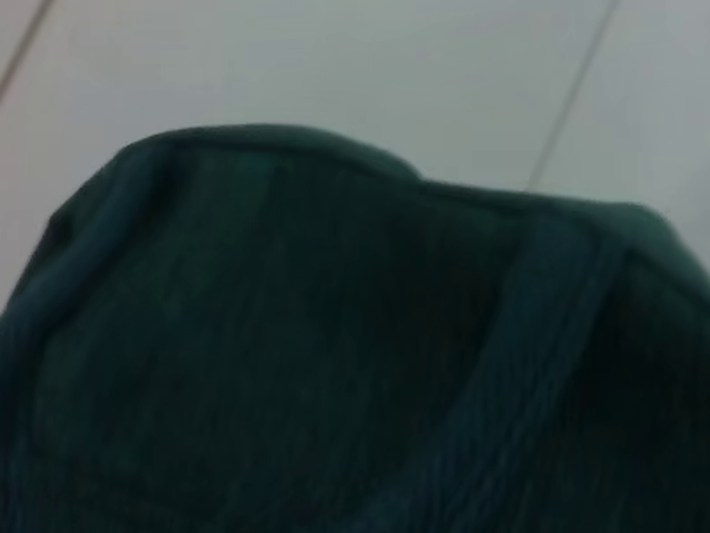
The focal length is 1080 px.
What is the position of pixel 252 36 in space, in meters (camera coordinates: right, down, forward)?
(-0.055, -0.125, 0.581)

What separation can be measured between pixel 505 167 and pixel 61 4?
0.34 meters

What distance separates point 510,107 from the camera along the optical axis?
73.1 cm

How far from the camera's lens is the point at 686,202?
35.80 inches

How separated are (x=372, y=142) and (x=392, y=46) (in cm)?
5.9

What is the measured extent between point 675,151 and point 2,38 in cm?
57.1

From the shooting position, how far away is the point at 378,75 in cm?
64.6

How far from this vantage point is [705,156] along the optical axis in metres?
0.91

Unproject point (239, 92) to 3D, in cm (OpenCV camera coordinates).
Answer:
(-6.2, -9.4, 58.5)

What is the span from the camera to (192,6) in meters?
0.55

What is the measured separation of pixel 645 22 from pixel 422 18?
235 mm

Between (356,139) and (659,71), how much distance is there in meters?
0.31

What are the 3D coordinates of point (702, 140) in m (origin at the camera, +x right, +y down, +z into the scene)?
(0.293, -0.106, 0.899)

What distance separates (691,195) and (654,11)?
0.18 m

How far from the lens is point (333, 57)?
0.62 m

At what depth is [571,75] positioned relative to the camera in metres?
0.77

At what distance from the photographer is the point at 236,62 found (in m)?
0.58

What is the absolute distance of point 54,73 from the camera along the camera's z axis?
515 millimetres
